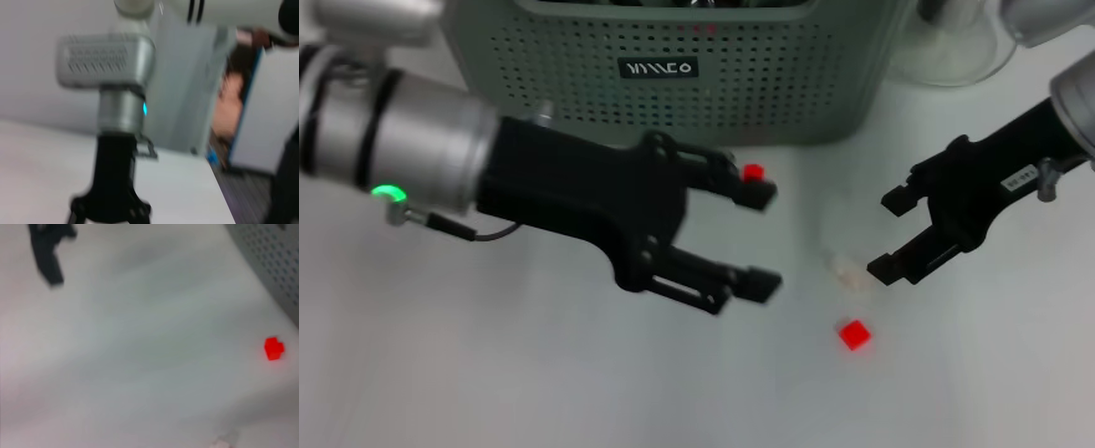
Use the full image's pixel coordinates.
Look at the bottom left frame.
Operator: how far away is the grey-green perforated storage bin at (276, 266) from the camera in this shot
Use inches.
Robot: about 9.6 inches
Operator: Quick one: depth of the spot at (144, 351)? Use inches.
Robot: about 12.0 inches
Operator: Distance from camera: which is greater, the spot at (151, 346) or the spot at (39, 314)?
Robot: the spot at (39, 314)
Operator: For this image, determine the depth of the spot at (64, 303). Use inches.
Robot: about 14.6 inches
